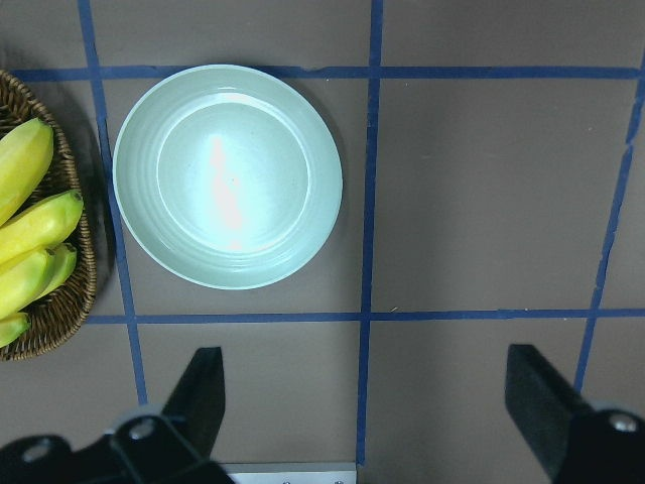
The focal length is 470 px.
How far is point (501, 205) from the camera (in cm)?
44.9
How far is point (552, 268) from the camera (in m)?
0.47
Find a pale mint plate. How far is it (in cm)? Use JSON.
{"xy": [227, 173], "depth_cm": 42.5}
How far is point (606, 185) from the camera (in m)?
0.45
